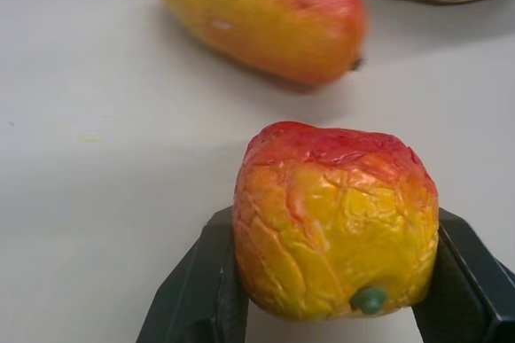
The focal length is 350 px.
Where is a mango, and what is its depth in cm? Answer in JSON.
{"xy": [335, 222], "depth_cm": 6.4}
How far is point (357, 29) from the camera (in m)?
0.130
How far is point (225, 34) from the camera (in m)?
0.137
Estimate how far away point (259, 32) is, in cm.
13.0
